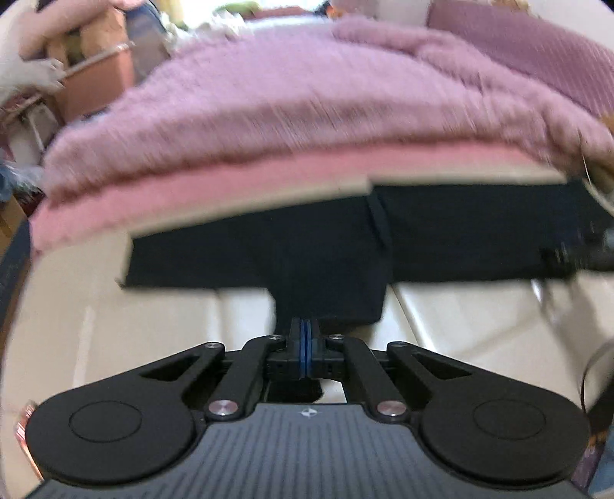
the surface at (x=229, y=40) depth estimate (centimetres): 151.8
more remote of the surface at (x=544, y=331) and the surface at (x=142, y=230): surface at (x=142, y=230)
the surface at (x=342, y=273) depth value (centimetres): 31.9
